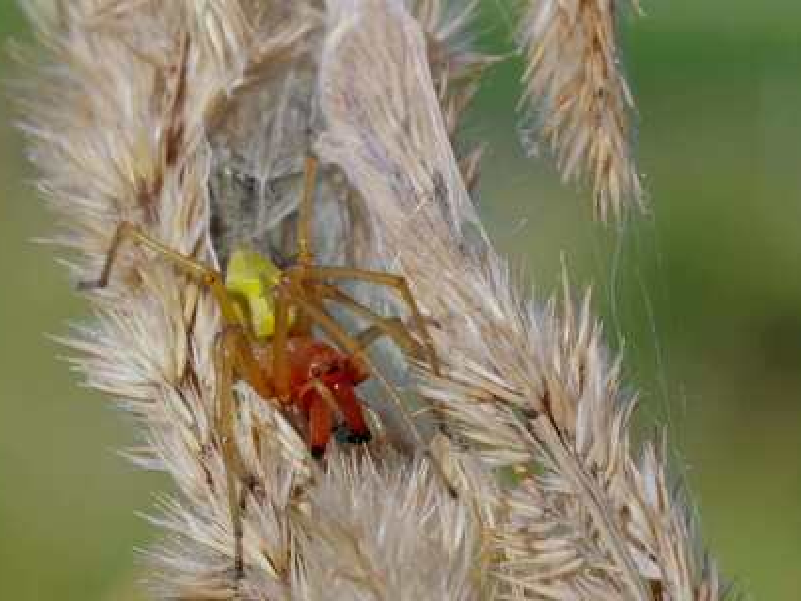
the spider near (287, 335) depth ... 5.3 inches.
